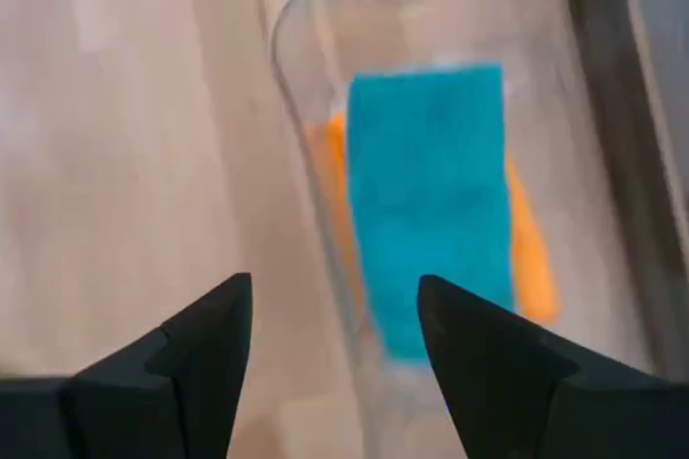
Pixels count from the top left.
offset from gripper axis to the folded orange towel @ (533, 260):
Right by 12.6 centimeters, then down by 4.9 centimeters.
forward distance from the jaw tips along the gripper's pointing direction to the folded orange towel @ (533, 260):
12.9 centimeters.
